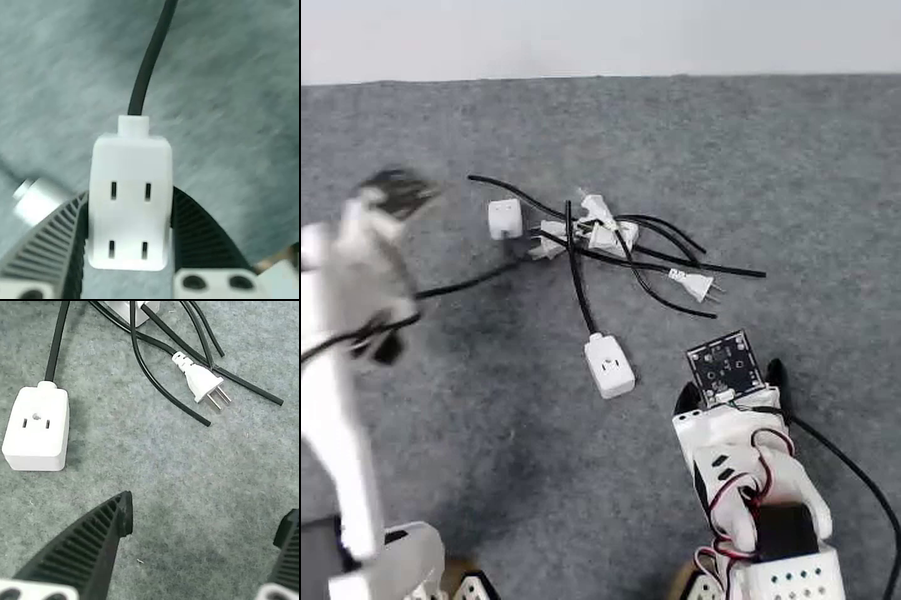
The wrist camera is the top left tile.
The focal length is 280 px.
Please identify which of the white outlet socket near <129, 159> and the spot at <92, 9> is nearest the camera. the white outlet socket near <129, 159>
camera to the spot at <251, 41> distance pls 20.0cm
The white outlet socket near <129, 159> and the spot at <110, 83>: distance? 12.0cm
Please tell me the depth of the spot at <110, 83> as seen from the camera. 21.2cm
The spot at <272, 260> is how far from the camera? 24.4cm
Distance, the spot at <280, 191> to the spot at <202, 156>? 6.8cm
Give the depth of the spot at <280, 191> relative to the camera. 23.3cm
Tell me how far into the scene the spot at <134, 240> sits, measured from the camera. 10.9cm
